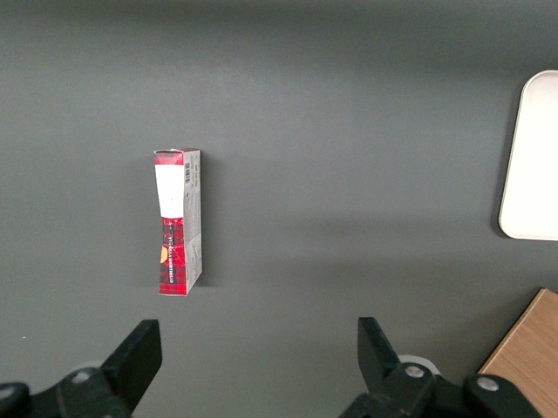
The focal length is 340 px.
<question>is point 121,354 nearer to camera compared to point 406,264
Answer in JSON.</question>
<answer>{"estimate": true}</answer>
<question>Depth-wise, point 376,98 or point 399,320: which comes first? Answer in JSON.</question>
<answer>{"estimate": "point 376,98"}</answer>
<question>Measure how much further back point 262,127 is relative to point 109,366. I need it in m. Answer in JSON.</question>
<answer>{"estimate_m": 0.411}</answer>
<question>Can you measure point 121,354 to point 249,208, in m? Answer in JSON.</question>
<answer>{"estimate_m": 0.437}</answer>
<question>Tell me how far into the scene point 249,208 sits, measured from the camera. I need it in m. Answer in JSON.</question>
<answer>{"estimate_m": 0.546}</answer>
